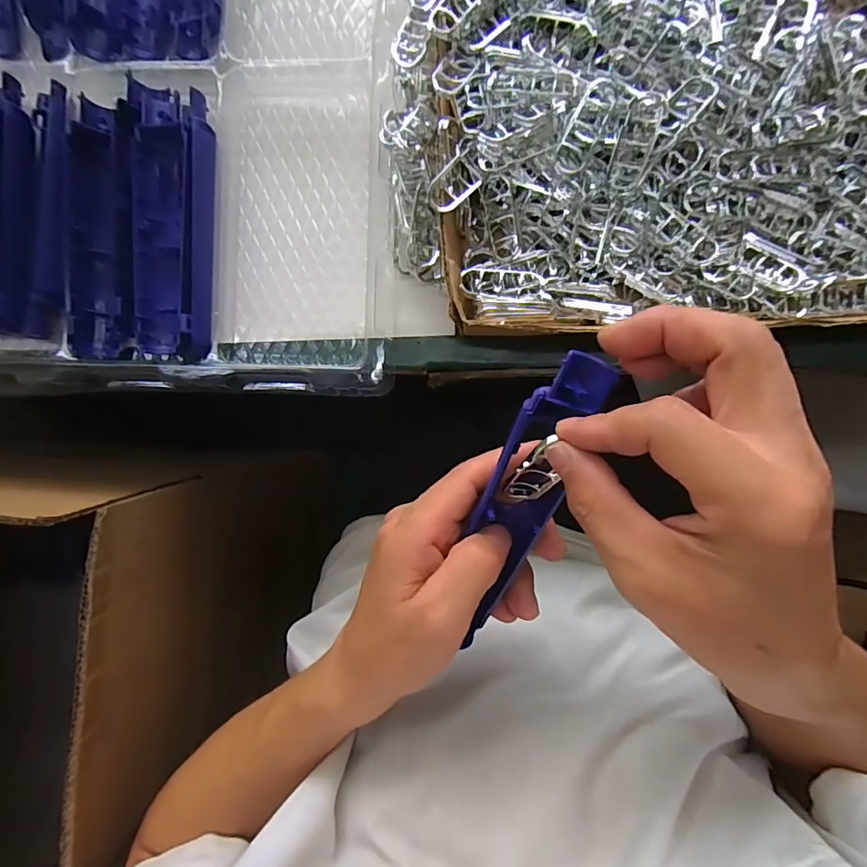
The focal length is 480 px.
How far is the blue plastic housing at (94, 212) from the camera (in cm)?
32.7
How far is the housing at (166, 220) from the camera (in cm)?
32.5
